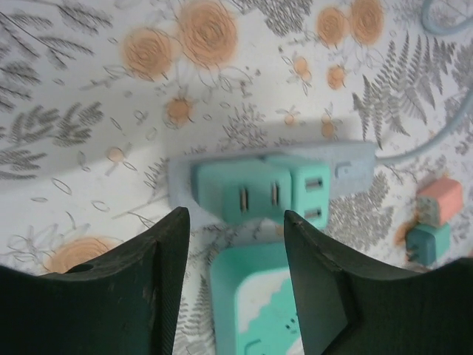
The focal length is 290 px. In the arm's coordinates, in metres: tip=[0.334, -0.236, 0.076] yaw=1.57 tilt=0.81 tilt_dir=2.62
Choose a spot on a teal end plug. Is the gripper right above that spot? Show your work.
Teal end plug: pixel (244, 190)
Where the gripper would land: (236, 214)
Gap right in the picture ≈ 0.001 m
Gap up in the picture ≈ 0.014 m
Picture right, in the arm's axes = (cos(yaw), sin(yaw)) = (cos(1.57), sin(1.57)) = (0.001, 1.000)
Picture up, in the arm's axes = (-sin(yaw), cos(yaw)) = (-1.000, 0.001)
Move = gap right × picture right + gap up × picture up = 0.001 × (0.001, 1.000) + 0.014 × (-1.000, 0.001) = (-0.014, 0.001) m
Goal = tip + move = (0.334, -0.236) + (-0.014, 0.001) = (0.320, -0.235) m
Distance to move = √((-0.014)² + 0.001²) = 0.014 m
Lined up (within 0.02 m)? 0.014 < 0.02, so yes
